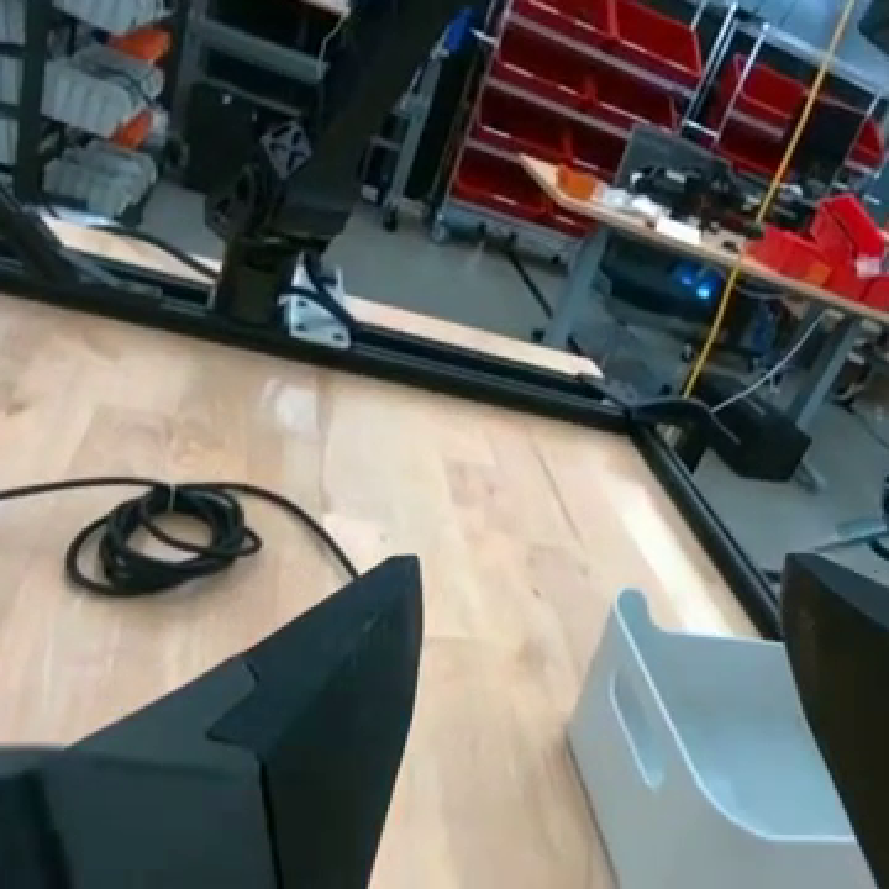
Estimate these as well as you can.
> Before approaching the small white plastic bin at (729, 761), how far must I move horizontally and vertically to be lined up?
Right 3.8 inches, down 9.4 inches
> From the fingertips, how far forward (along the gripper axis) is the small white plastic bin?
9.0 inches
